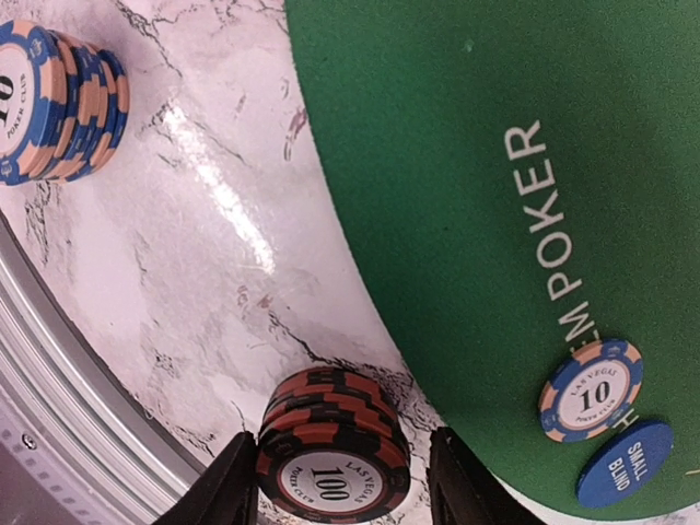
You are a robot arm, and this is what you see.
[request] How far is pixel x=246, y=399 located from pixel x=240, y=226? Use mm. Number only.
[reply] 54
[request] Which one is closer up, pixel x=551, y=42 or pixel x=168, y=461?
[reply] pixel x=551, y=42
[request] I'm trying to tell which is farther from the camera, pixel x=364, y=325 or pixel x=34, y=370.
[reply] pixel x=34, y=370
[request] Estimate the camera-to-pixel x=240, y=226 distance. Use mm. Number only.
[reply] 92
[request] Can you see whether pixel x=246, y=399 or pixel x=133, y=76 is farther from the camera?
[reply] pixel x=246, y=399
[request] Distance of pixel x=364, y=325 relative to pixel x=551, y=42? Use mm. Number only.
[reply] 87
